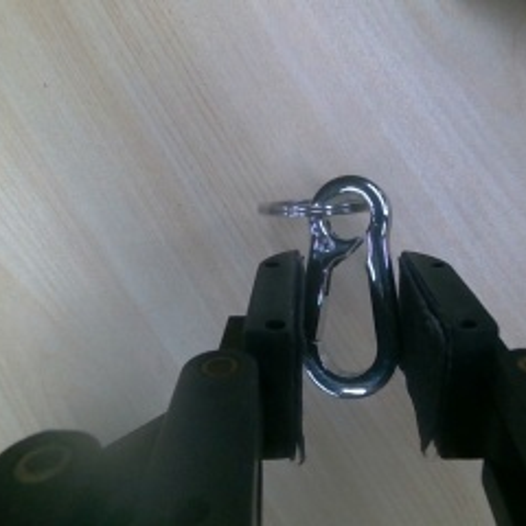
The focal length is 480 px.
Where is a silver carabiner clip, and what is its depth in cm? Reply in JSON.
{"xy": [349, 193], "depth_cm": 11.4}
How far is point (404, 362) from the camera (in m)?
0.100
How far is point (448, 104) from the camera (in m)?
0.136
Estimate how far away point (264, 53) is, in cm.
13.8
